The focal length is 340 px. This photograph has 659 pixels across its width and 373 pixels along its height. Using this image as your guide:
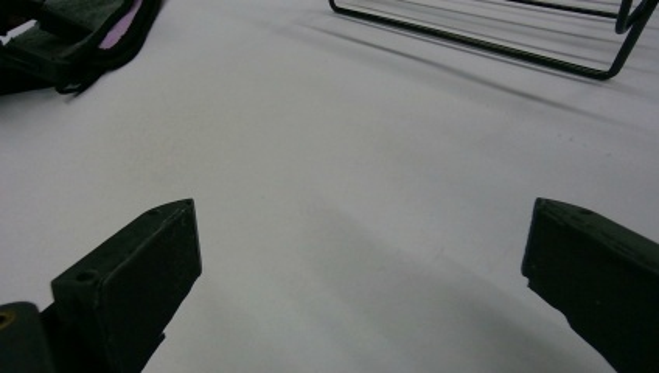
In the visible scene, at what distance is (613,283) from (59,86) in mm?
398

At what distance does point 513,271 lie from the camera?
127 mm

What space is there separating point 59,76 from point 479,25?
0.34m

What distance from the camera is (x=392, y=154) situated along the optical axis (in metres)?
0.17

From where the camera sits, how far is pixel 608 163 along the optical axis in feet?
0.47

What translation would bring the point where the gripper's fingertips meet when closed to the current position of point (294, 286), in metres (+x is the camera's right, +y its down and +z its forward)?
(-0.023, 0.036, 0.031)

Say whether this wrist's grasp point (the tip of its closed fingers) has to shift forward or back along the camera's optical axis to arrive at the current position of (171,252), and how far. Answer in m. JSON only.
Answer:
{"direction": "back", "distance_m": 0.035}

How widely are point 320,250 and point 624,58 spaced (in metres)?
0.18

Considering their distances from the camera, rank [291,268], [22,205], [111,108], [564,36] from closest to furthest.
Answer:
[291,268] < [564,36] < [22,205] < [111,108]

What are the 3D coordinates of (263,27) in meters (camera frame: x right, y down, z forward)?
(-0.057, -0.138, 0.292)

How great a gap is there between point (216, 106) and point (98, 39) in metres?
0.18

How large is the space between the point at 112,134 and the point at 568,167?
286 millimetres

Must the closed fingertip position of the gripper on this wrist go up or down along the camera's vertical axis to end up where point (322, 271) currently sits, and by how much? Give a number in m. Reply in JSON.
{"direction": "down", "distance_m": 0.030}

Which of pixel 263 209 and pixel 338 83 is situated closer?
pixel 263 209

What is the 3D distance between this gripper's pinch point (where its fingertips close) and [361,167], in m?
0.07

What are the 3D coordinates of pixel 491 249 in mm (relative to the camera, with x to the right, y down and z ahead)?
(65, 25, 134)

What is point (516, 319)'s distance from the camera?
11.7cm

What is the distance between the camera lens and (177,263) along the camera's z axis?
0.261 ft

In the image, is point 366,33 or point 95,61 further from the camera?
point 95,61

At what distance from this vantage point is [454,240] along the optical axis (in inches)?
5.49

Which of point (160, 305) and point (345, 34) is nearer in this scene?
point (160, 305)

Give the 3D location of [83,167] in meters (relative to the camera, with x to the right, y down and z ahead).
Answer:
(-0.171, -0.013, 0.234)

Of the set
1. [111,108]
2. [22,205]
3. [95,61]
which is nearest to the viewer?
[22,205]

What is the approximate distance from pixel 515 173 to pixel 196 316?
0.507 feet

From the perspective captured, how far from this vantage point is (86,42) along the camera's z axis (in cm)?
30.6

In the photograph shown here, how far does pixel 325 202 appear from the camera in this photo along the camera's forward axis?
0.544 feet

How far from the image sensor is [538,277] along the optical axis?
8.7 cm
